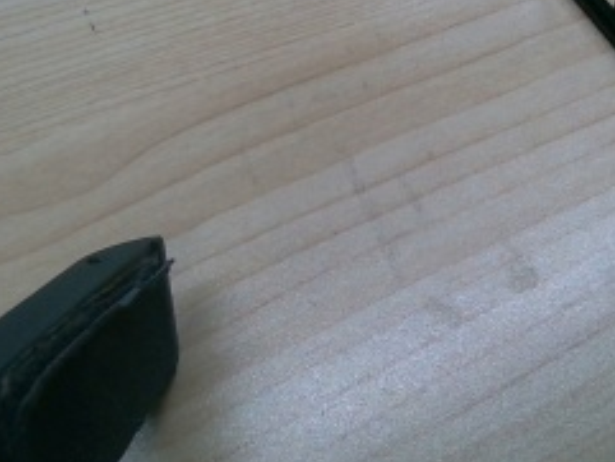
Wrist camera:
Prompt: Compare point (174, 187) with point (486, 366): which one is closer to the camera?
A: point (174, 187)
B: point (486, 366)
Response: B

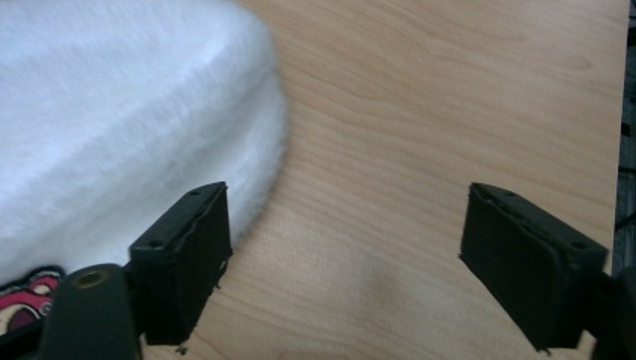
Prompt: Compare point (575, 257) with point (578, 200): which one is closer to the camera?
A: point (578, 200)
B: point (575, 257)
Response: B

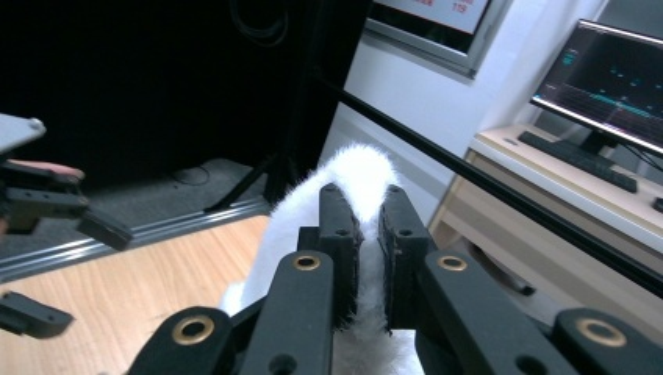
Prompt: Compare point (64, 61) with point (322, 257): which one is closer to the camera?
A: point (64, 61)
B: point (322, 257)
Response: B

